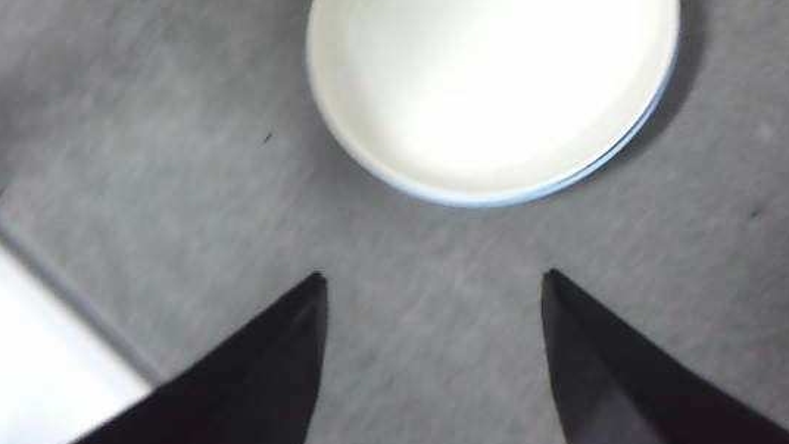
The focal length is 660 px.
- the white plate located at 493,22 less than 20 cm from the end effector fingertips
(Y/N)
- N
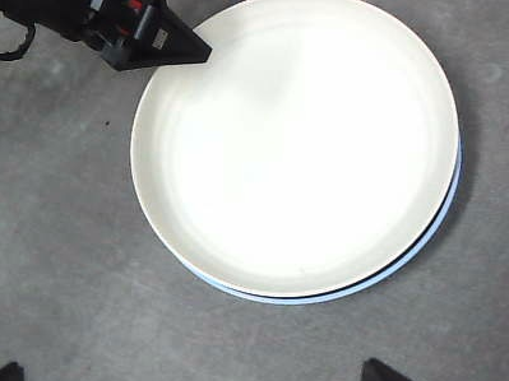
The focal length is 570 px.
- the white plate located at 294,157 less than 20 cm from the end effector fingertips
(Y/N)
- N
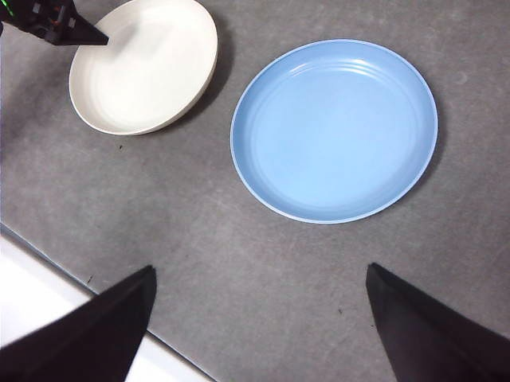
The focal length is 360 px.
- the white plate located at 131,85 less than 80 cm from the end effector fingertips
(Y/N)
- Y
